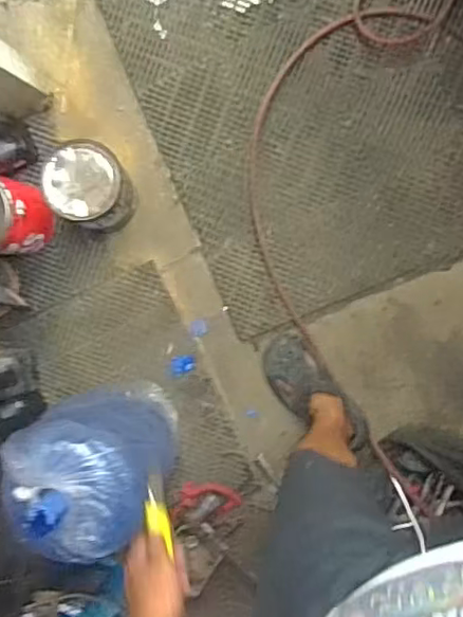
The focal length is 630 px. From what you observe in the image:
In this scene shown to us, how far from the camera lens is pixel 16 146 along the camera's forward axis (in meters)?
1.373

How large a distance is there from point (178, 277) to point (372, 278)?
0.440m

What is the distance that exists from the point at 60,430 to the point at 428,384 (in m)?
0.797

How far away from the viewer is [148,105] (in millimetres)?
1443

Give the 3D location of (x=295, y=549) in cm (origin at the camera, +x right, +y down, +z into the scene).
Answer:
(7.3, 27.7, 71.4)

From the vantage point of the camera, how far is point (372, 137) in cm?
136.9

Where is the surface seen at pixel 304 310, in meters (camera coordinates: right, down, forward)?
(0.165, 0.005, 1.410)

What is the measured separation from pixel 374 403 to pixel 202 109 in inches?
30.05

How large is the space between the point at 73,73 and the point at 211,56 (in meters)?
0.324

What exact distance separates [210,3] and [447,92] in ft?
1.782

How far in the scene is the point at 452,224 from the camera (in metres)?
1.358

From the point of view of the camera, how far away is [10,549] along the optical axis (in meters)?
1.478

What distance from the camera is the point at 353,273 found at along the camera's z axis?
139.7cm

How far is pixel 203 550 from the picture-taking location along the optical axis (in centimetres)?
145.0

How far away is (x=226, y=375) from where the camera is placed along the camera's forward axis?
144.3cm

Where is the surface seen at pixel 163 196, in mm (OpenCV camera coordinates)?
(-154, -254, 1451)

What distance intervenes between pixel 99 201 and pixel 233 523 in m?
0.770

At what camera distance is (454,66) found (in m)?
1.326
